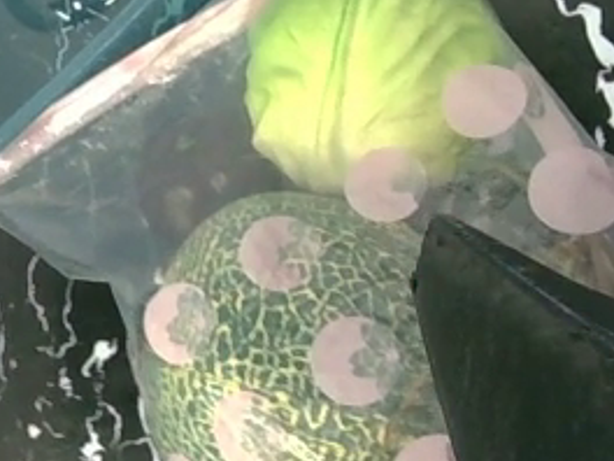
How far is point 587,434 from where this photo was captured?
0.324 feet

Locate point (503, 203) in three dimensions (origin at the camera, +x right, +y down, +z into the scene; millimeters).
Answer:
(57, -9, 282)

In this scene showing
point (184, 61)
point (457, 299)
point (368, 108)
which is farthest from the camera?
point (184, 61)

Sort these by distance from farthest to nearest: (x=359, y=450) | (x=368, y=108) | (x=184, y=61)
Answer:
(x=184, y=61) > (x=368, y=108) > (x=359, y=450)

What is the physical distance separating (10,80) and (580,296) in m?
0.43

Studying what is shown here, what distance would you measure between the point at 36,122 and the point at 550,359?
0.32 meters

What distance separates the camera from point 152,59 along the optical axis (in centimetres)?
38.1

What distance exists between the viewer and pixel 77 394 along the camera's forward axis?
1.463 ft

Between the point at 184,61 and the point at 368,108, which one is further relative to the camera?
the point at 184,61

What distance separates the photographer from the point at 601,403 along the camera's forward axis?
0.10 metres

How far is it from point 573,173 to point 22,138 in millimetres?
230

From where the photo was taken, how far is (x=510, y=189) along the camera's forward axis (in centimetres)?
28.3

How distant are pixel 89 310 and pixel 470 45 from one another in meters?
0.24

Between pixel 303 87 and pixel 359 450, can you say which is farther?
pixel 303 87

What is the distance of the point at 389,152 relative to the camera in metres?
0.30

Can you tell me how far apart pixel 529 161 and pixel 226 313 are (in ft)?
0.33

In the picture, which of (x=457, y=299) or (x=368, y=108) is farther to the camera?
(x=368, y=108)

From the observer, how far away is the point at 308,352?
0.28 meters

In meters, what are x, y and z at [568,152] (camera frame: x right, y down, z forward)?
(0.075, -0.023, 0.278)

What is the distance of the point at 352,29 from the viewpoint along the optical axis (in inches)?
12.64

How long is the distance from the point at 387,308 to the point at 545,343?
17.6 centimetres

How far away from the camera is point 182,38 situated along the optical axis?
0.38 meters

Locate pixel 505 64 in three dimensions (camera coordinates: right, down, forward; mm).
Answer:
(62, -53, 296)
